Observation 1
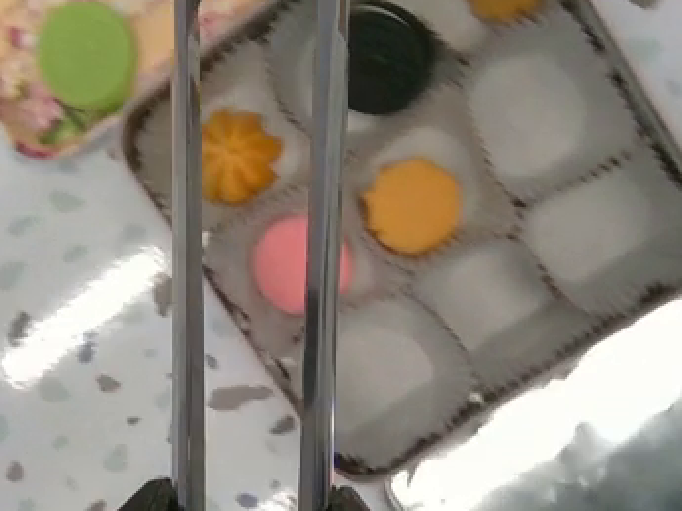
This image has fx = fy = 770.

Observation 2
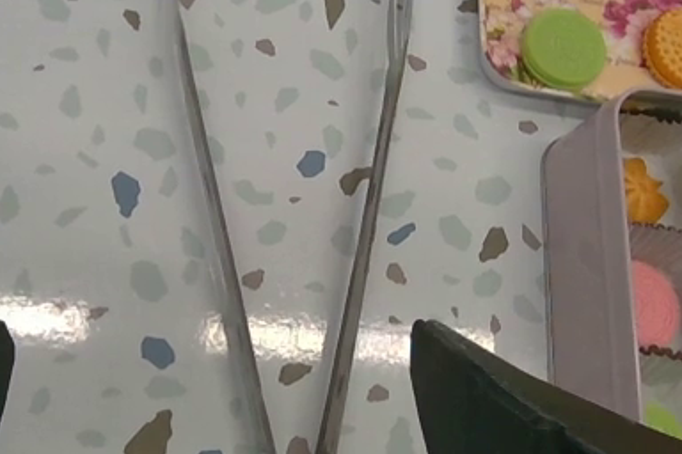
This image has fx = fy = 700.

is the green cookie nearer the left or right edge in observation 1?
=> left
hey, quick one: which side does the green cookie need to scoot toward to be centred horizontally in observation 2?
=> left
